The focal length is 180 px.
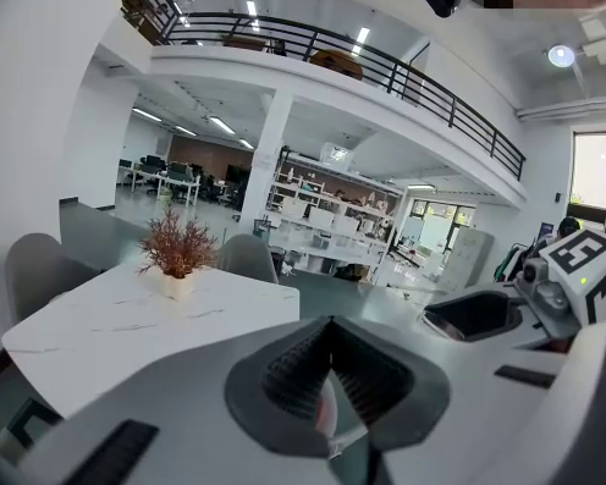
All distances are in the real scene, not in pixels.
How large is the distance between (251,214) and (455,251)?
15.580ft

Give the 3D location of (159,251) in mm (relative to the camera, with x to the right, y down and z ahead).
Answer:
(-387, 30, 443)

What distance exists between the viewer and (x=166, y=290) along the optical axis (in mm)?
513

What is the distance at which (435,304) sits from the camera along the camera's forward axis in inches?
6.78

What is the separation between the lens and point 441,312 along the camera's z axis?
17.0cm

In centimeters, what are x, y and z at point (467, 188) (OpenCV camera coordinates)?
(409.7, -128.6, 342.0)

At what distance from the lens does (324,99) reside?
194.8cm

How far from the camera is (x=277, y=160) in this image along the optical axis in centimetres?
234.5

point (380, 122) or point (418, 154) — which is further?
point (418, 154)

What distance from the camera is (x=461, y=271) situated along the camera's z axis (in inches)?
135.58

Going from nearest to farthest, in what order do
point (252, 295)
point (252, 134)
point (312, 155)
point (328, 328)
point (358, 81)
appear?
1. point (328, 328)
2. point (252, 295)
3. point (358, 81)
4. point (252, 134)
5. point (312, 155)

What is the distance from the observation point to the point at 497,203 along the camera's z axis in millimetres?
2830

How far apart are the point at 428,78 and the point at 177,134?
21.999ft

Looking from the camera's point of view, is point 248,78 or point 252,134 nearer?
point 248,78

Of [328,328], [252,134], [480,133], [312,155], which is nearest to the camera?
[328,328]

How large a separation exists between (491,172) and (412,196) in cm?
270.6

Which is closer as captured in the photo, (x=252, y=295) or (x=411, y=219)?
(x=252, y=295)

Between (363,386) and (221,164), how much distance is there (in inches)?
238.48

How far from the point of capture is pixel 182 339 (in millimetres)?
409

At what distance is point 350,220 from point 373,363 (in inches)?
104.98

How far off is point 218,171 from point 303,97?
4090mm

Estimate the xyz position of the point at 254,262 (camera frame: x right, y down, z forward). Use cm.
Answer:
(-29.5, 12.1, 112.8)

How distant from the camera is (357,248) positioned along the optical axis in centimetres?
317.8
